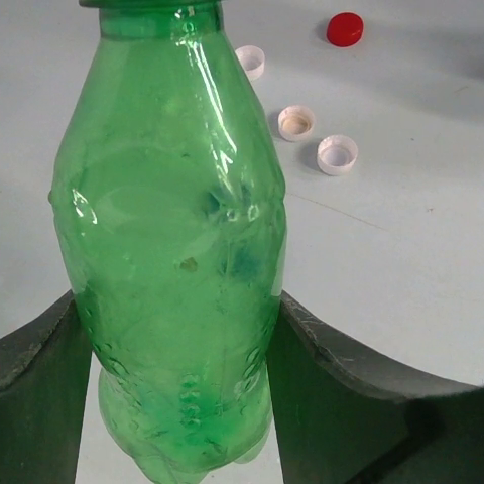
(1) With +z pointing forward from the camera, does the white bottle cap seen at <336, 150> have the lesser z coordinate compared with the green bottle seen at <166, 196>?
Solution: No
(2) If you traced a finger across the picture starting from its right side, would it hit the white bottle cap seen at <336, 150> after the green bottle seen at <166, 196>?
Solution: No
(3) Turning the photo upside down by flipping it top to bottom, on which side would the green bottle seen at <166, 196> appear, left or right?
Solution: Left
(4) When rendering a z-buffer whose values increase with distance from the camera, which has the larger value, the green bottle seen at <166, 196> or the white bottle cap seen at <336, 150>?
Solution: The white bottle cap
